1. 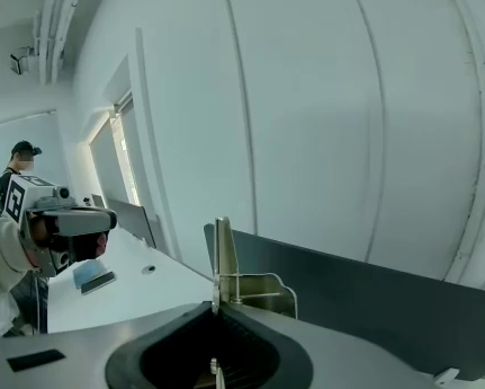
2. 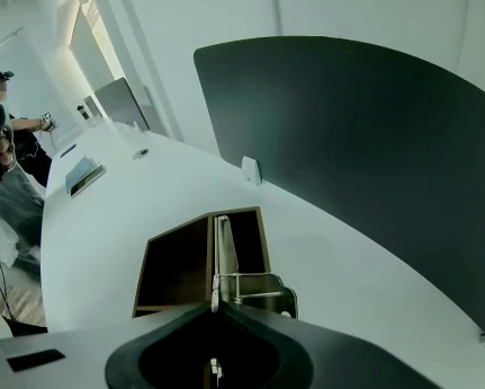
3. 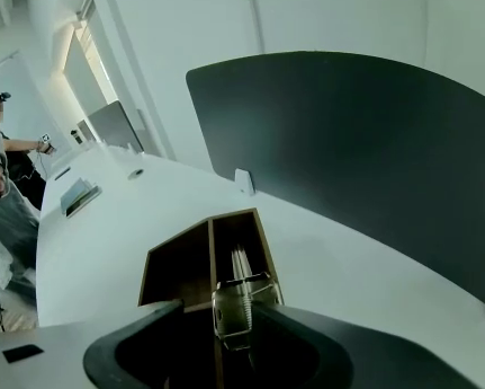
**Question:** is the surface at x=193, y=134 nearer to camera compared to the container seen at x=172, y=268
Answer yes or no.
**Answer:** No

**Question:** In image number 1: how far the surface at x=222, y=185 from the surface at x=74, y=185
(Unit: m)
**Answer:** They're about 2.605 meters apart.

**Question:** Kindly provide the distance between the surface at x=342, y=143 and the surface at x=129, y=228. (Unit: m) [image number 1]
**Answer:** roughly 1.171 meters

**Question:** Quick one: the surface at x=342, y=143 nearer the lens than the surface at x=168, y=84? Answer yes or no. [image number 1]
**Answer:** Yes

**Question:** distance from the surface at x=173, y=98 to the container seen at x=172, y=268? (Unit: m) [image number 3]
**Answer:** Somewhere around 0.524 meters.

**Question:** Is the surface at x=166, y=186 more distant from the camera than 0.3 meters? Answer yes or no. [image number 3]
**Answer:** Yes

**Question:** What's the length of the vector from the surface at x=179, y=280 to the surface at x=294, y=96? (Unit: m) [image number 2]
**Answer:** approx 0.296 meters

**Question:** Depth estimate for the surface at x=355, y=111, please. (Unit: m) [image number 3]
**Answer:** I'd say 0.176 meters.

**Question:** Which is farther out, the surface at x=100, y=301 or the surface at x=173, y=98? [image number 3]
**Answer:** The surface at x=173, y=98 lies farther out.

